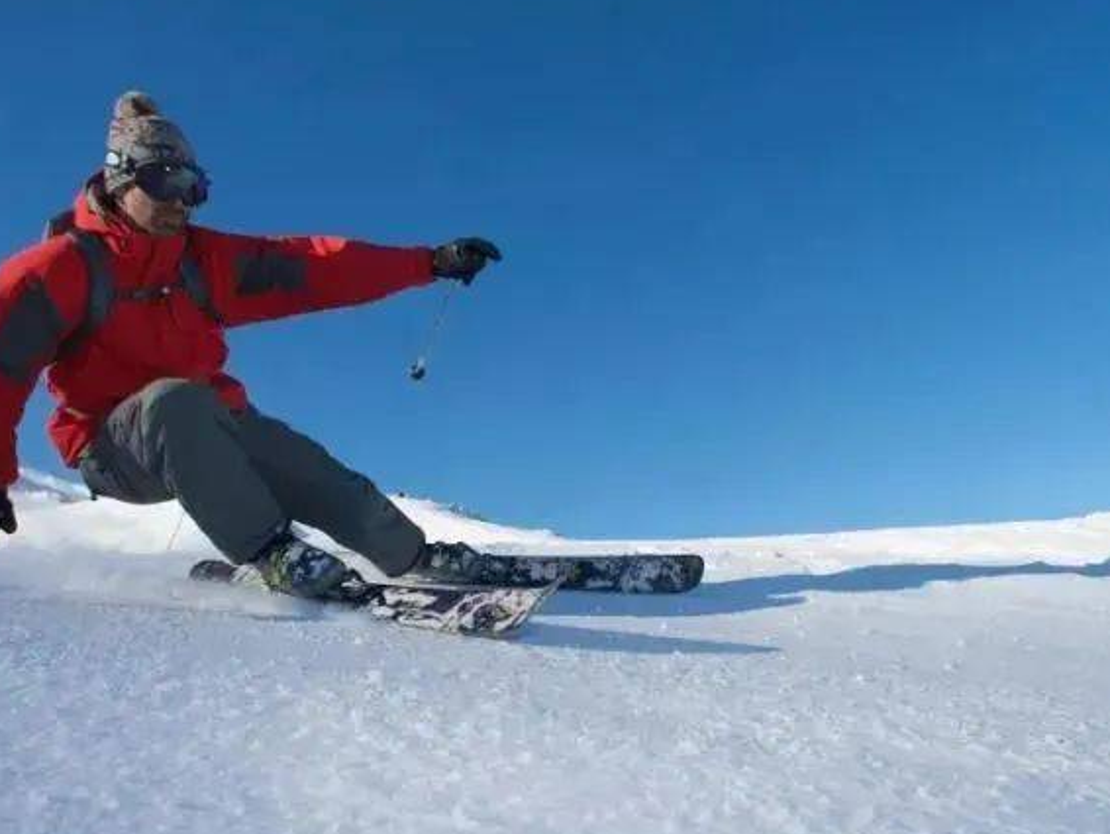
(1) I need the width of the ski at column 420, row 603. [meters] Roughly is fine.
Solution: 0.1 m.
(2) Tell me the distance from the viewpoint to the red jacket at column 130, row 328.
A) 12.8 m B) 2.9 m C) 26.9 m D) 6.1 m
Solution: B)
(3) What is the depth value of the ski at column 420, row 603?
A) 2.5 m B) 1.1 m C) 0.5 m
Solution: A)
